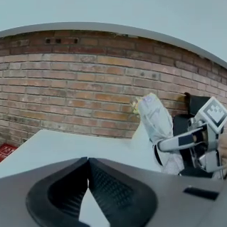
Camera-wise, the spot at (124, 132) or the spot at (140, 182), which is closer? The spot at (140, 182).
Please give distance of the spot at (17, 163) from the spot at (99, 38). In centimeters, please. A rough figure will do. About 81cm.
Compute the norm of the vector from the spot at (124, 132) to the spot at (156, 92). In centimeters, please. A rough figure will do. About 35cm.
